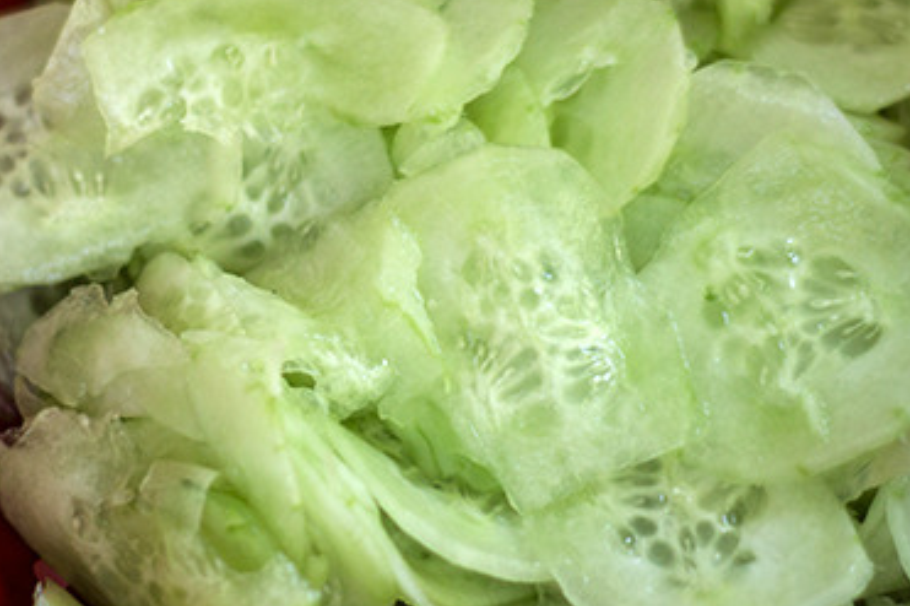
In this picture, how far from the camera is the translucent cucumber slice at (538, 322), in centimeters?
24.4 centimeters

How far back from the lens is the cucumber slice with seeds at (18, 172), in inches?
10.4 inches

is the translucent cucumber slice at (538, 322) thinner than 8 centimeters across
Yes

